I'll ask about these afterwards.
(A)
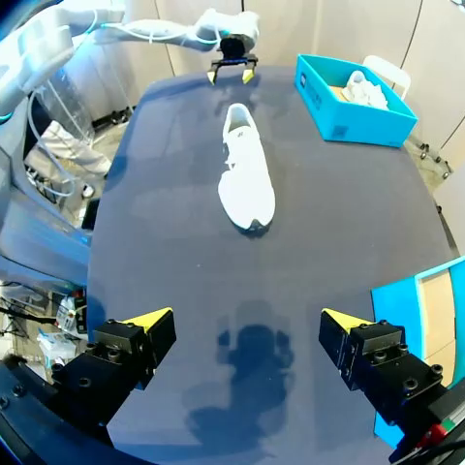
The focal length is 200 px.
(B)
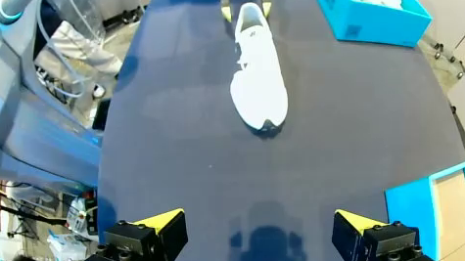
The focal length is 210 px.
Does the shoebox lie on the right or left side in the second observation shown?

right

